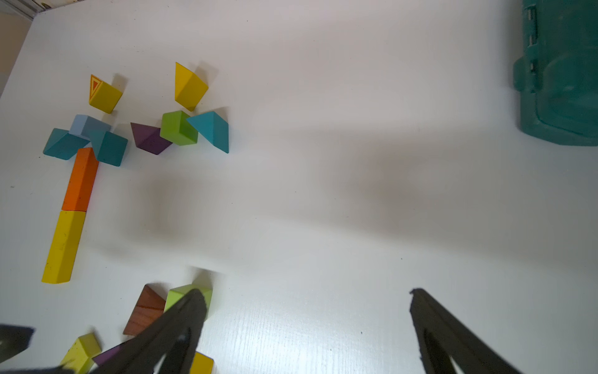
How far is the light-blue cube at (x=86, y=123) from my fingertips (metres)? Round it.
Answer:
0.40 metres
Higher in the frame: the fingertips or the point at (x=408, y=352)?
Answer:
the fingertips
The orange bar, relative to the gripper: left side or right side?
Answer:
left
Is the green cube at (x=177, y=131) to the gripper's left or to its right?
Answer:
left
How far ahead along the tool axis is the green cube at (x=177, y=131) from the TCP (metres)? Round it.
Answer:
0.19 metres
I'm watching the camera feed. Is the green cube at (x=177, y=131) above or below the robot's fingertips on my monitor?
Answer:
above
